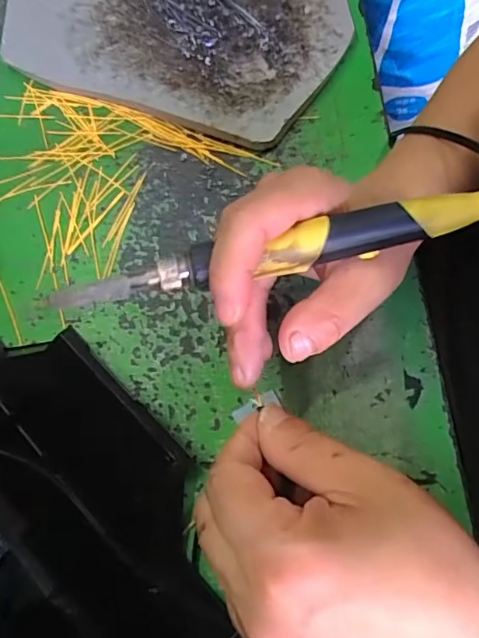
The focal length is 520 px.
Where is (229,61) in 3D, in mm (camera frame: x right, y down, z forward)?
(-7, -183, 353)

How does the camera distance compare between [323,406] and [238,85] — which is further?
[238,85]

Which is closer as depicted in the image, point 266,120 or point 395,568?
point 395,568

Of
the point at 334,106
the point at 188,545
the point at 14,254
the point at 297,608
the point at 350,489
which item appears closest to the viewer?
the point at 297,608

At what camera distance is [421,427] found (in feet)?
0.921

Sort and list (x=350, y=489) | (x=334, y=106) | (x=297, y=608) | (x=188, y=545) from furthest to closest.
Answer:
(x=334, y=106) > (x=188, y=545) > (x=350, y=489) > (x=297, y=608)

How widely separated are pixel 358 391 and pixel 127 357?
0.418ft

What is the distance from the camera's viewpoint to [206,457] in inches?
10.94

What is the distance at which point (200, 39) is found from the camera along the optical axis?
1.178 ft

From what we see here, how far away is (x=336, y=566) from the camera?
169 mm

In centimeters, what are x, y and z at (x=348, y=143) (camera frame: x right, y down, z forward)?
(7.5, -12.0, 34.3)

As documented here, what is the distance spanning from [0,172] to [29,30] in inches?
4.64

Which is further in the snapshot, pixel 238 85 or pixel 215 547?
pixel 238 85

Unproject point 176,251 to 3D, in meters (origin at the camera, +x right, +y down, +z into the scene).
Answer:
(-0.038, -0.042, 0.319)

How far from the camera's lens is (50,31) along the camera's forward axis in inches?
14.62

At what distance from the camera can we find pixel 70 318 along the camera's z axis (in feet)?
1.001

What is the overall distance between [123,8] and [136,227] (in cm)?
18.6

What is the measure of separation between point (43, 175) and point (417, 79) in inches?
27.88

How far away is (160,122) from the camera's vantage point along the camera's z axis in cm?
34.7

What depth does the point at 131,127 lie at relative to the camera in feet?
1.146

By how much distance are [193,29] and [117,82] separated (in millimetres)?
70

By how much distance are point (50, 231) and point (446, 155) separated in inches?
9.28

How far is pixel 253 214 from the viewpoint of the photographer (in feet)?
0.626
